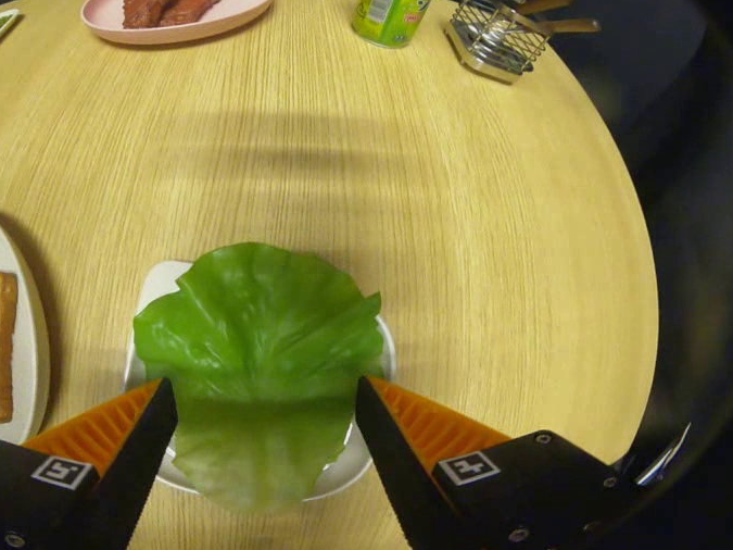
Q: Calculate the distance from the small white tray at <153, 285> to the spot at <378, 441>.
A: 5.8 inches
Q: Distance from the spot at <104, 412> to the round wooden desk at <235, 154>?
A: Approximately 7.6 inches.
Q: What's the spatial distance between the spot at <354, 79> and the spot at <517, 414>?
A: About 12.9 inches, straight-line.
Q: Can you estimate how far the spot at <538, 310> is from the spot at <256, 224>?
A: They're about 8.5 inches apart.
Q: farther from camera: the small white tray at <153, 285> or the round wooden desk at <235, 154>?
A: The round wooden desk, it's more distant.
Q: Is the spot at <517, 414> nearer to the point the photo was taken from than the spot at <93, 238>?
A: No
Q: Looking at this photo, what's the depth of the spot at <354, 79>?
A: Somewhere near 10.3 inches.
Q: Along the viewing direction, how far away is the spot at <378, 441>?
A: Approximately 4.9 inches.
